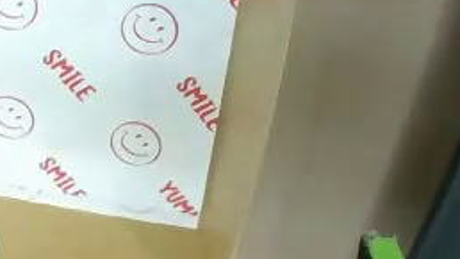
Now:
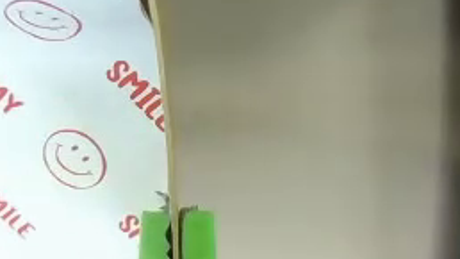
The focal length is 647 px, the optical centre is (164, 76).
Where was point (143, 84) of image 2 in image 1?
moved
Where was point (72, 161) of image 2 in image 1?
moved
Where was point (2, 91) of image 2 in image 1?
moved
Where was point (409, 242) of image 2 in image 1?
out of view
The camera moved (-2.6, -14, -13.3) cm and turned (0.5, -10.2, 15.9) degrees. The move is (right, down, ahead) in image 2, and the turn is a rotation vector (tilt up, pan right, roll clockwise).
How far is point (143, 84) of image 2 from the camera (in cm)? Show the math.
In image 1: it moved, so can't triangulate
Estimated depth ≈ 14.1 cm
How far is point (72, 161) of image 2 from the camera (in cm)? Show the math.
In image 1: it moved, so can't triangulate
Estimated depth ≈ 15.5 cm
